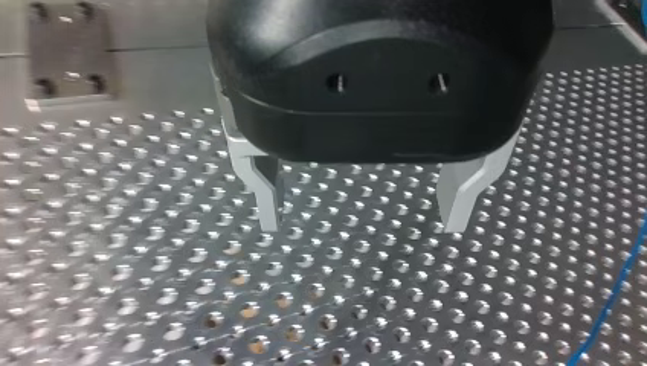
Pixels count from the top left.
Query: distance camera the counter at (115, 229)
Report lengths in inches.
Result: 10.5 inches
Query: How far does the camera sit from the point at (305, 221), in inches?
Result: 11.8 inches
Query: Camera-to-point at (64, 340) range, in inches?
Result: 8.9 inches
